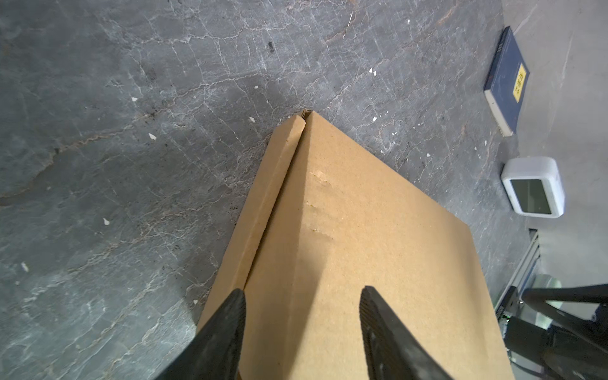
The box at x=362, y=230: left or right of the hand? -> right
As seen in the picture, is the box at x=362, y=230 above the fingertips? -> yes
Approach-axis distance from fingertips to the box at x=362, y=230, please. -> 48 millimetres
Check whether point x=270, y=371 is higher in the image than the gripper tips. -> no
